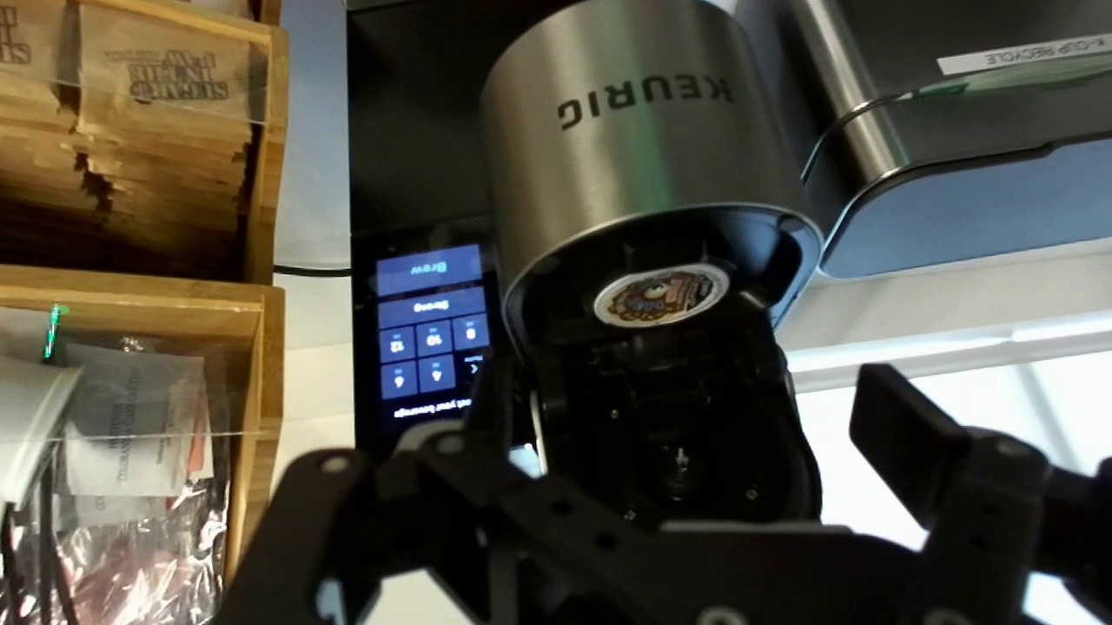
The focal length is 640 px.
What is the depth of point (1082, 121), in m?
0.343
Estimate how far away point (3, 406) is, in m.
0.195
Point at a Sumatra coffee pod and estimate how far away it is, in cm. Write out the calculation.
Position in the image: (654, 298)
Edge pixels: (594, 309), (728, 285)
Size in the image = √((728 − 594)² + (309 − 285)²) = 136 px
Actual size ≈ 5.0 cm
Distance = focal length × actual size / size in the image = 640 × 5.0 / 136 = 23.5 cm
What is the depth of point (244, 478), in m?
0.243
